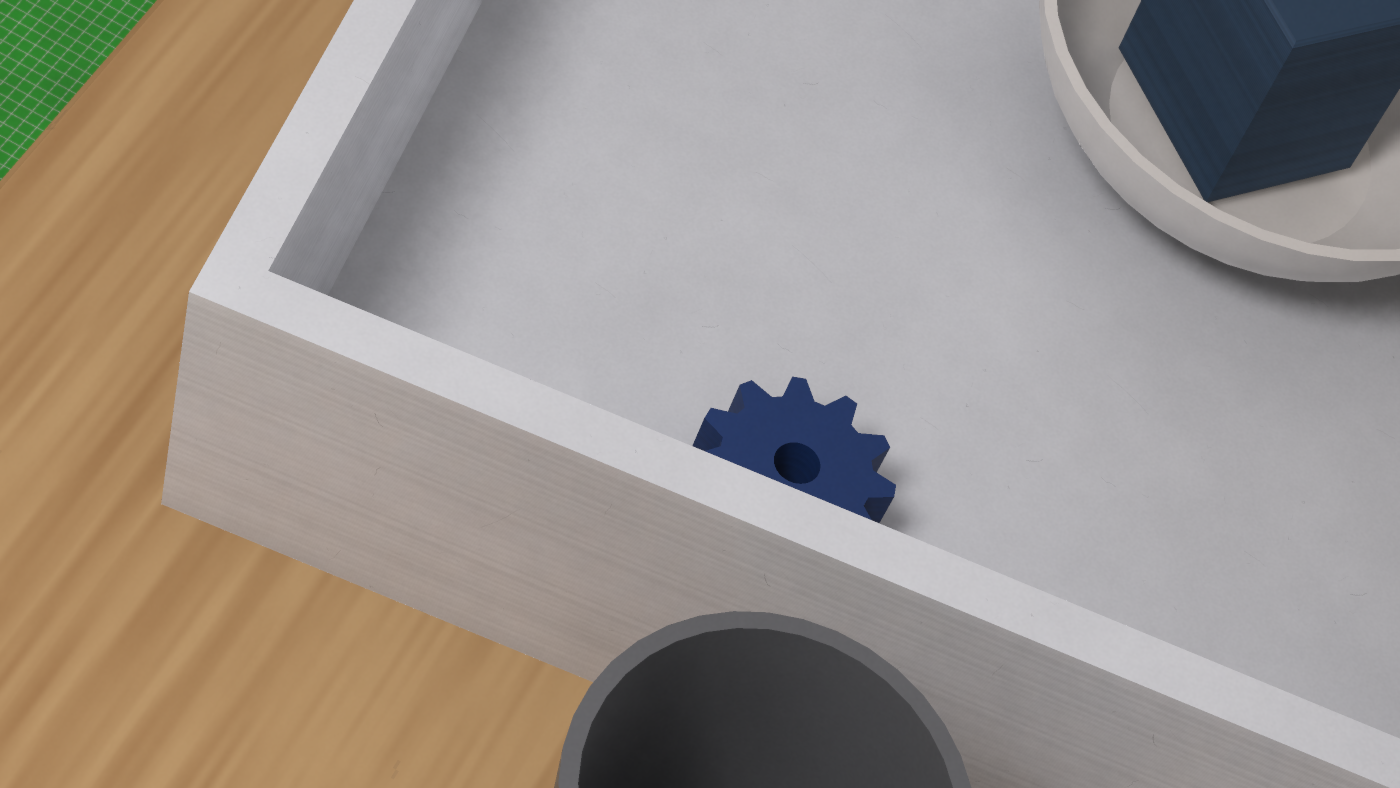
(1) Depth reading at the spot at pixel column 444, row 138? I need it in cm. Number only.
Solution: 61.0
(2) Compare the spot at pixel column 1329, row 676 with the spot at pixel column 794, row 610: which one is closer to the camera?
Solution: spot at pixel column 794, row 610
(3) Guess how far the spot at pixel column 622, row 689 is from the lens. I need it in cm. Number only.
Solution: 43.1
